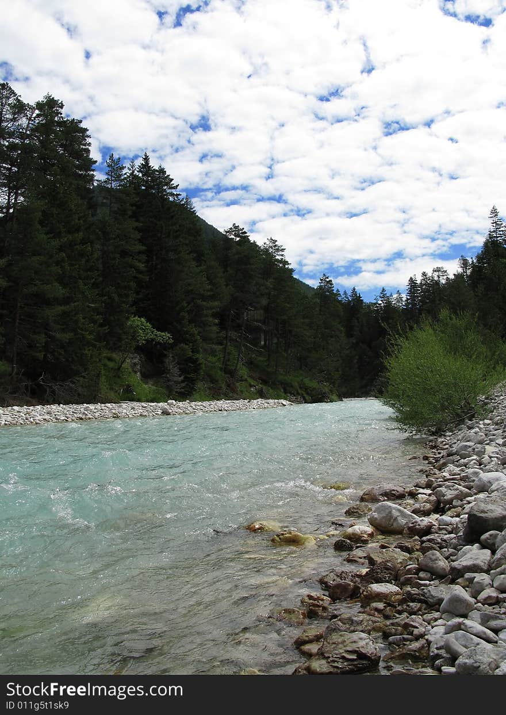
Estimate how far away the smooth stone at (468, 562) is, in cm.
405.1
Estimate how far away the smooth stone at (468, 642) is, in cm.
288.1
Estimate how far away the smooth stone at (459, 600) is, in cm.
339.8
